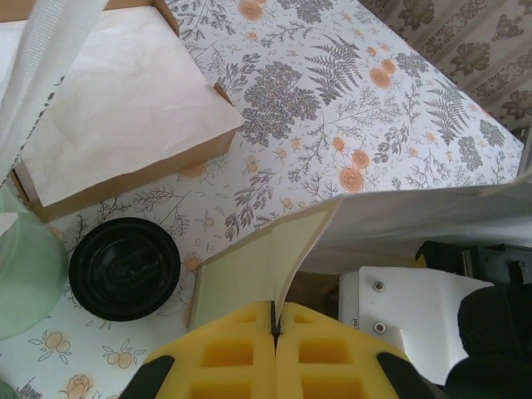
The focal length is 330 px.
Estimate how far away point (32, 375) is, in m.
0.263
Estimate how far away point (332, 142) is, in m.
0.460
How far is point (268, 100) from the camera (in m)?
0.447
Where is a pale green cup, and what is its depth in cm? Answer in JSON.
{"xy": [25, 266], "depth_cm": 19.4}
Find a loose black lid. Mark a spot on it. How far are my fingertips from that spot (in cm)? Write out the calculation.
Where the fingertips would meet: at (275, 318), depth ≈ 9.4 cm
Loose black lid: at (125, 268), depth ≈ 29.5 cm
Ahead = object depth - fingertip depth = 29.5 - 9.4 = 20.1 cm
Right of the fingertips ≈ -13.4 cm
Down from the fingertips ≈ 2.9 cm
Distance = √(ahead² + right² + down²) = √(20.1² + (-13.4)² + 2.9²) = 24.3 cm
